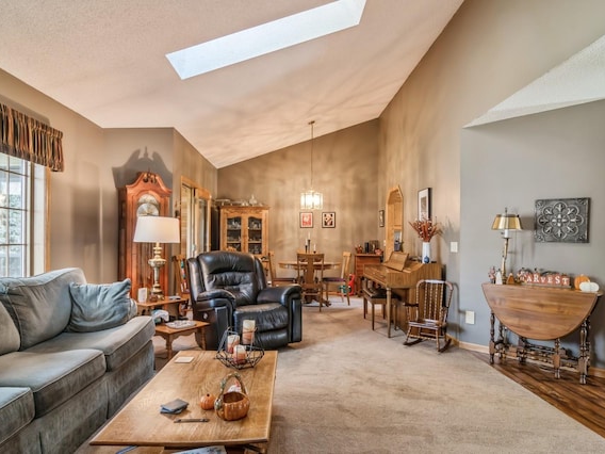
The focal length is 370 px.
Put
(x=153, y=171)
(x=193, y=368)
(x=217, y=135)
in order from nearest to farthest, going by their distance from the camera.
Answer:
(x=193, y=368), (x=153, y=171), (x=217, y=135)

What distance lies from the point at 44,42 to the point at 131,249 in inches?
97.4

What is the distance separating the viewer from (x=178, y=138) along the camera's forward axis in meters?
5.04

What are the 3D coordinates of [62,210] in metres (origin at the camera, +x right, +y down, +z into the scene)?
(-2.49, -0.17, 3.87)

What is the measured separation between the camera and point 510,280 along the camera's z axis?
11.7ft

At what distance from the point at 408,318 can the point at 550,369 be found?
61.2 inches

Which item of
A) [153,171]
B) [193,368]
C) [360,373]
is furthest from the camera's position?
[153,171]

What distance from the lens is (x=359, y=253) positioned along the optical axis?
7687 mm

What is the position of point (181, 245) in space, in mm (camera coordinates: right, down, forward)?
(-1742, 267, 5377)

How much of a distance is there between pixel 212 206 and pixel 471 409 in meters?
6.09

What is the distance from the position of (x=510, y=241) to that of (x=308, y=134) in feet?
15.5

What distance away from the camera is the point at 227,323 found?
3.59 meters

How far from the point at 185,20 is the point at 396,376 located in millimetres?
3273

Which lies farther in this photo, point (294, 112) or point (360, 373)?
point (294, 112)

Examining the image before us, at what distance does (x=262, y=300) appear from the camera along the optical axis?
13.4ft

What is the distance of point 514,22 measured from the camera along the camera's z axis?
3235 mm

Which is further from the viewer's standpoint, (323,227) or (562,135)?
(323,227)

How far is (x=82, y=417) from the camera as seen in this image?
6.85ft

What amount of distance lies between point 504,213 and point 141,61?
376cm

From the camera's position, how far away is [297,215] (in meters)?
8.02

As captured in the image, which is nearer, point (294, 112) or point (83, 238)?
point (83, 238)

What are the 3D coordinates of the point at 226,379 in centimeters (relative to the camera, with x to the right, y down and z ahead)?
(-34, 68, 165)

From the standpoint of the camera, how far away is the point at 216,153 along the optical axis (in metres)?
6.75
